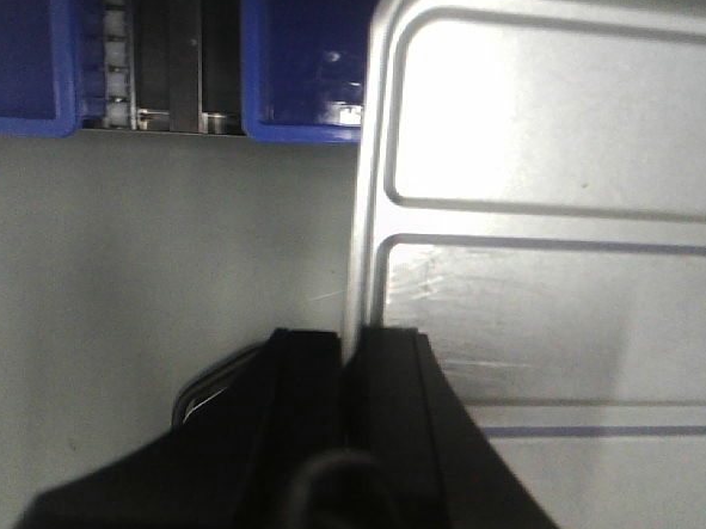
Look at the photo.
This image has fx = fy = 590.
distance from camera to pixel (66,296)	0.90 meters
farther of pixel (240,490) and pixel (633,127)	pixel (633,127)
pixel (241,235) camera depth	0.92 meters
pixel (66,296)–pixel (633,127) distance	0.93 meters
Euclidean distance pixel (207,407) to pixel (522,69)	0.09 meters
